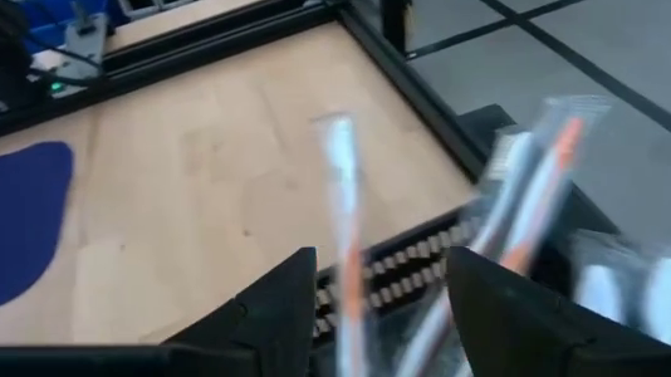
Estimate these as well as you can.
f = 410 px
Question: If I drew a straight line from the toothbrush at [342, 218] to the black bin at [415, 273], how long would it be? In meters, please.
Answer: 0.059 meters.

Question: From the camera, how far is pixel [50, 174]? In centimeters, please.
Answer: 39.2 centimeters.

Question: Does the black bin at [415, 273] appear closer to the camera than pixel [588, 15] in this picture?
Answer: Yes.

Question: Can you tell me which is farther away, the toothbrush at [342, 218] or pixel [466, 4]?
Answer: Pixel [466, 4].

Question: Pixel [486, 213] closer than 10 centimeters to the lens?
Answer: No.

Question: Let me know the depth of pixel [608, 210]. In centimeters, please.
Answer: 119.4 centimeters.

